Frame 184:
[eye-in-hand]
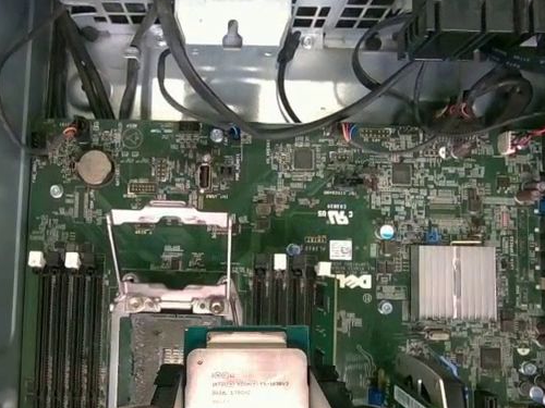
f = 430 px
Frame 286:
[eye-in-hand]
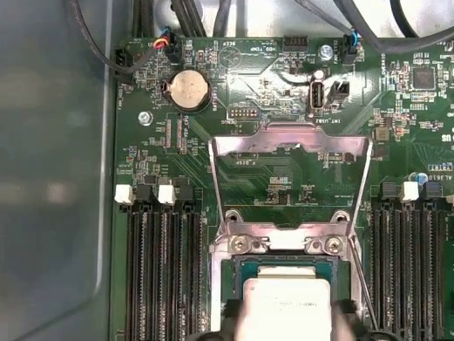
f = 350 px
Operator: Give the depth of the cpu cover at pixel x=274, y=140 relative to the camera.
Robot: Around 17.9 centimetres
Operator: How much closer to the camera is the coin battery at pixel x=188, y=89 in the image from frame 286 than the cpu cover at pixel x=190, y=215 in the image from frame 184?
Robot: 7.2 centimetres
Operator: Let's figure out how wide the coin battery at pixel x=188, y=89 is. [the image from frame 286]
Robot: Around 2.4 centimetres
